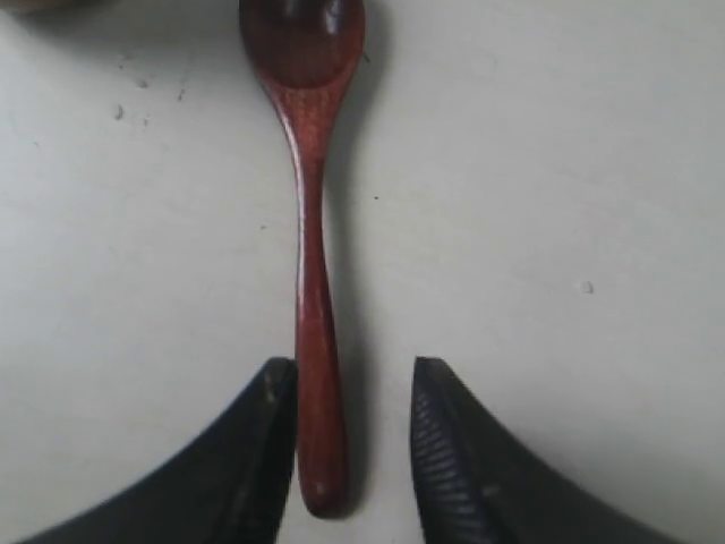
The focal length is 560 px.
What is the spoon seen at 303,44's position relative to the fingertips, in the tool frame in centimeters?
1.7 cm left, 7.0 cm up, 8.9 cm forward.
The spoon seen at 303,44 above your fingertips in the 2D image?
Yes.
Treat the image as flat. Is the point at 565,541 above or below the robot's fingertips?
Below.
